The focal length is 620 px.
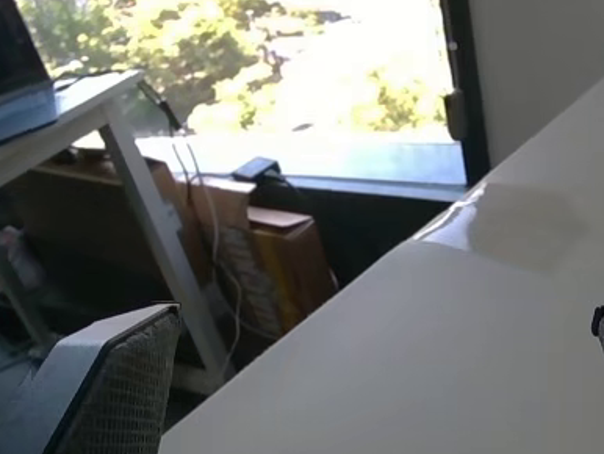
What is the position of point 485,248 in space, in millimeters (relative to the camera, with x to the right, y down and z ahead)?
(91, 10, 302)

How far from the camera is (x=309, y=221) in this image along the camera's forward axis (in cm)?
107.7

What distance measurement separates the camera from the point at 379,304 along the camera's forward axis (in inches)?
11.15

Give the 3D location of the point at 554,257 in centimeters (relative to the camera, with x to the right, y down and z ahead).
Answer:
(11.6, 1.4, 27.8)

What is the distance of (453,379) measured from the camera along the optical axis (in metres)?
0.223

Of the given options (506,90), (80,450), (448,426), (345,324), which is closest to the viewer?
(80,450)

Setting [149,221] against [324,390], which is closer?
[324,390]

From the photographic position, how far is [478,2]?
93.8 centimetres

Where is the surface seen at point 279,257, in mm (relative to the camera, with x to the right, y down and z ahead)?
(-38, 54, 1088)

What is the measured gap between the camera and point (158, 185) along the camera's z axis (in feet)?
3.882

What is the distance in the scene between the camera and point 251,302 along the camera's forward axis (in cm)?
123.8

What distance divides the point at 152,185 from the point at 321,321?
86.0cm

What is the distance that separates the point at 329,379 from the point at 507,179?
18.9 cm

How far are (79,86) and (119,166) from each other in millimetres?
147

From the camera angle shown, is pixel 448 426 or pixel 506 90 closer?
pixel 448 426

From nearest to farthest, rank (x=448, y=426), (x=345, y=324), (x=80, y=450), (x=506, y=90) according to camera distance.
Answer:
(x=80, y=450) < (x=448, y=426) < (x=345, y=324) < (x=506, y=90)

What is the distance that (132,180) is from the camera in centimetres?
106.4

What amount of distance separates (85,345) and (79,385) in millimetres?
10

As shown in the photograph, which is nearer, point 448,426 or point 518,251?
point 448,426

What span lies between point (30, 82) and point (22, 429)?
107.4 cm

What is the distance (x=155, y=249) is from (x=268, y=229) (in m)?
0.218

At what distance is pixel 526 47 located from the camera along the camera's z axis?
2.986 feet

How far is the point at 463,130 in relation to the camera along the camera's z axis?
1.035 meters
